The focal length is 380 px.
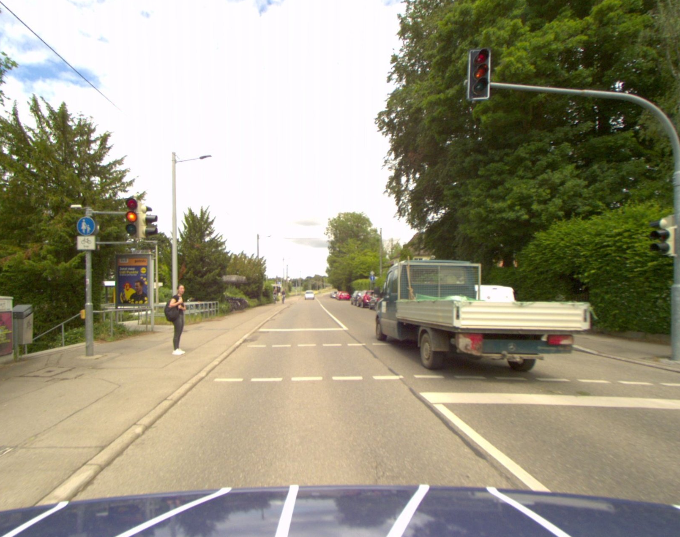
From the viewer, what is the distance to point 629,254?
1202cm

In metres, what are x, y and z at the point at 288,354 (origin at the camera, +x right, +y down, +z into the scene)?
(-1.39, 2.21, 9.68)

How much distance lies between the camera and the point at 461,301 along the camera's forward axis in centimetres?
851

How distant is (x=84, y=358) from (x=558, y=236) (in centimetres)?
1562

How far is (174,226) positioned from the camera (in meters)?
20.1

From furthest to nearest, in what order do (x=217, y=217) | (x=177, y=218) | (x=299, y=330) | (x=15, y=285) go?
1. (x=217, y=217)
2. (x=177, y=218)
3. (x=299, y=330)
4. (x=15, y=285)

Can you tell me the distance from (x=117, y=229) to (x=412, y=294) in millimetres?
9310

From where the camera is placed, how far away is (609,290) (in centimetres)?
1297

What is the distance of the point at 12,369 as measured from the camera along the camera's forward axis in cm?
716

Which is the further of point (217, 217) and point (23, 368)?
point (217, 217)

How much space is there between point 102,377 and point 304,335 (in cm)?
768

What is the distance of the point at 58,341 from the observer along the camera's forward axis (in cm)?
1051

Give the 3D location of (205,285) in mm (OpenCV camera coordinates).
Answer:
(-8369, 1074, 22629)

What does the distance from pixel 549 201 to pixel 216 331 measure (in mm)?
14493

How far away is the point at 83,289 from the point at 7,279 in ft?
6.52

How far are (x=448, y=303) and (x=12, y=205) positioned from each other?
1207 cm

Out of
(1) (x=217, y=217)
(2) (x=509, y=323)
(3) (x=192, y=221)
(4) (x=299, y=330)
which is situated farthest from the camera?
(1) (x=217, y=217)

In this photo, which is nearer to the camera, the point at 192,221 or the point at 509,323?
the point at 509,323

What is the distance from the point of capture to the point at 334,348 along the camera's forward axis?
422 inches

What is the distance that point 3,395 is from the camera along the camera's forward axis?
5449 mm

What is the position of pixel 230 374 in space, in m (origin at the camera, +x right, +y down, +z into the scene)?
(-2.26, 2.15, 7.42)

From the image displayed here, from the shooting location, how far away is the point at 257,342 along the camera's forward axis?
12070 millimetres
